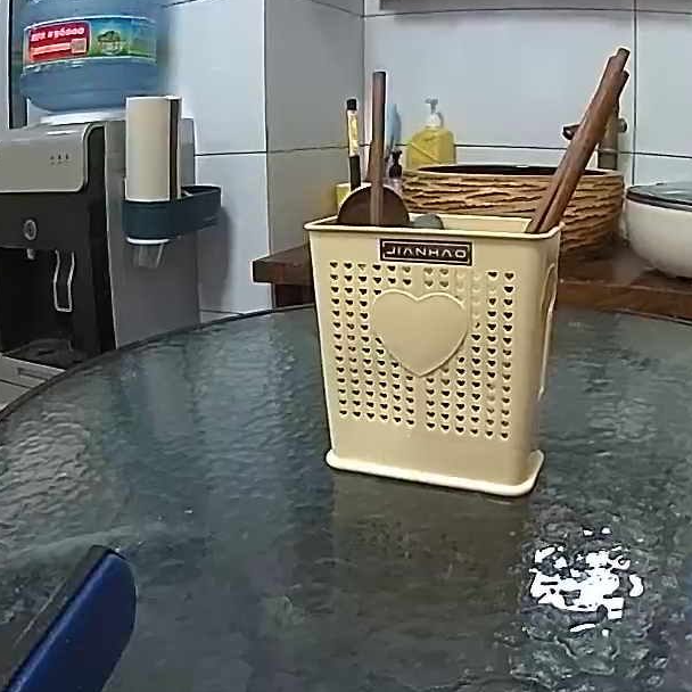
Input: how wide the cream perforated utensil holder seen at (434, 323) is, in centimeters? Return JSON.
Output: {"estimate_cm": 13.3}
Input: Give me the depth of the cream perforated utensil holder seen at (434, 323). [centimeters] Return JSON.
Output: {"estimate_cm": 39.2}
